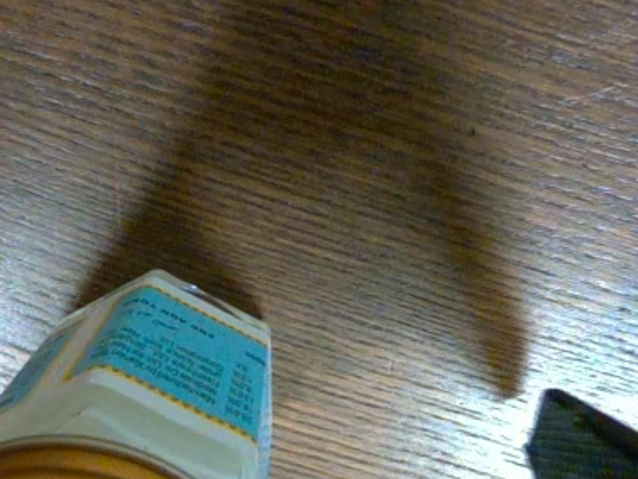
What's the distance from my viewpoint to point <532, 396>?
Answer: 107 millimeters
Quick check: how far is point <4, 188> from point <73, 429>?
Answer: 51 millimeters
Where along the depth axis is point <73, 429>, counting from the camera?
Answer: 60 millimeters
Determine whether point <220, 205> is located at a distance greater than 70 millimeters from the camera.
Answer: yes
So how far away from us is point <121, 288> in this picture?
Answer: 93 millimeters
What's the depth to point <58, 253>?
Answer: 95 millimeters
